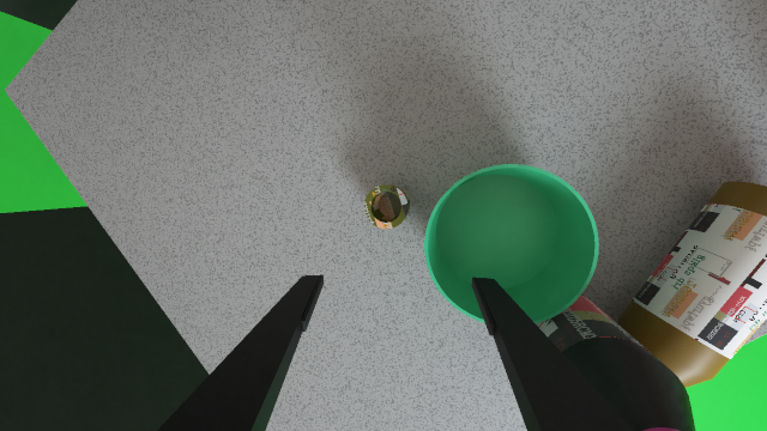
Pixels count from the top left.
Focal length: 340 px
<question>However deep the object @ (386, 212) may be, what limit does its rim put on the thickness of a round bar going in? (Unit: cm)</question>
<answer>2</answer>
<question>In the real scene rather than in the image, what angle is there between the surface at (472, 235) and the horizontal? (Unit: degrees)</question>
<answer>0</answer>
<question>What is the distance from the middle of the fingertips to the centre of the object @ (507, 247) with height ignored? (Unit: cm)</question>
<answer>6</answer>
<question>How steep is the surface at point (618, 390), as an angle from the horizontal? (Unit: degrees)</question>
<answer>63</answer>
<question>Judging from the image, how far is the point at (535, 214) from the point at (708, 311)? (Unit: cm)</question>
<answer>10</answer>
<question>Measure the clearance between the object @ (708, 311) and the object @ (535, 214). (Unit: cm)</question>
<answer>5</answer>
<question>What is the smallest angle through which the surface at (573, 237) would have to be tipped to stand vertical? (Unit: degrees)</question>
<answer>4</answer>
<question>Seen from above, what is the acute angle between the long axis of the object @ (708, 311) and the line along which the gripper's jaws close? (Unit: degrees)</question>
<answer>60</answer>
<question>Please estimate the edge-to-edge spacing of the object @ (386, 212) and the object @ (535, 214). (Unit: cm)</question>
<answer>2</answer>
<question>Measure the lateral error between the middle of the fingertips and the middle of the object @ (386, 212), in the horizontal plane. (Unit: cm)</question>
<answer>3</answer>
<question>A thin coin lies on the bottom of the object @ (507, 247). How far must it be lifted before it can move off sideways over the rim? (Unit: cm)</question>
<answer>5</answer>
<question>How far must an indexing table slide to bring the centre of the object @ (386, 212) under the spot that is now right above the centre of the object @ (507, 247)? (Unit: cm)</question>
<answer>8</answer>
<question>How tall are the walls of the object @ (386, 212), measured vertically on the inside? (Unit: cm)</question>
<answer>2</answer>
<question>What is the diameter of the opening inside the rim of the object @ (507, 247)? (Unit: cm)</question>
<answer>9</answer>
